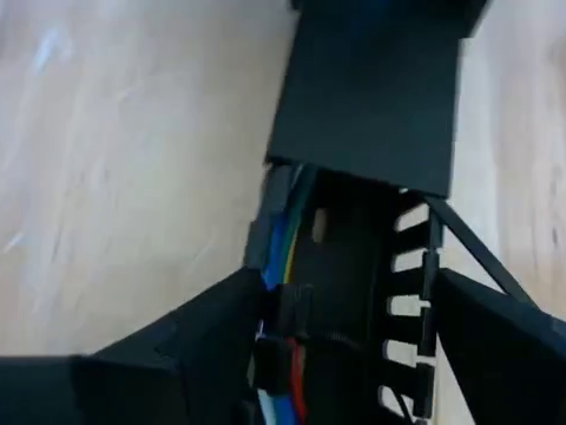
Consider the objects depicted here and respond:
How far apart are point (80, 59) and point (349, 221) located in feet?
0.35

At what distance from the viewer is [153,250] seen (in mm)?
128

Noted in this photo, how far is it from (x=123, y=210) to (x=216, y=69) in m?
0.06

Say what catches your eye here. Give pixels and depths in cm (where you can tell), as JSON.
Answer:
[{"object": "cables", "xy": [280, 255]}, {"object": "long black tray", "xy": [348, 260], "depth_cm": 12.0}]

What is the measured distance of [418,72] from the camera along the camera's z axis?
0.11 meters

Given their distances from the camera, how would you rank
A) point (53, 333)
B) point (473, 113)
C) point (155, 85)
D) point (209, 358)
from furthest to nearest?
1. point (473, 113)
2. point (155, 85)
3. point (53, 333)
4. point (209, 358)

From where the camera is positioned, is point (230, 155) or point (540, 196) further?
point (540, 196)

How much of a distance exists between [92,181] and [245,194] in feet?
0.17

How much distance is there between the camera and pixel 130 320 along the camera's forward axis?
12.2 centimetres

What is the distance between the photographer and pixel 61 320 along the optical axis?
0.12 m

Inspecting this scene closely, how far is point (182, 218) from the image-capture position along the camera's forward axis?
0.13 m

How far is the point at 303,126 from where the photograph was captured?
0.341 ft

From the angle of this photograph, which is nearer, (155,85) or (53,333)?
(53,333)

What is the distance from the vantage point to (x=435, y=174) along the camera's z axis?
4.17 inches

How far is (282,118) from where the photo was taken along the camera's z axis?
0.10 m

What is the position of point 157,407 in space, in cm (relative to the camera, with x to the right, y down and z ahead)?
(-1.7, 2.6, 5.0)

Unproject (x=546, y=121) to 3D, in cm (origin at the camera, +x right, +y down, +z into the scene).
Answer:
(13.2, -4.6, 18.5)
